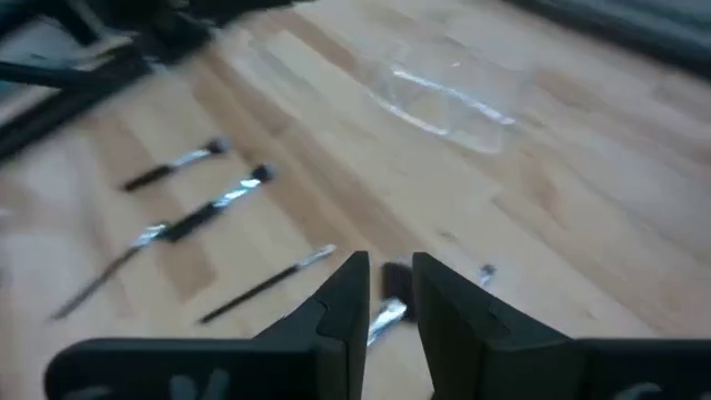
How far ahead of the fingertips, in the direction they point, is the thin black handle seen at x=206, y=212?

26.1 cm

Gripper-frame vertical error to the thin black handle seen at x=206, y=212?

Down by 9.2 cm

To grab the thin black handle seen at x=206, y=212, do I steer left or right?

Left

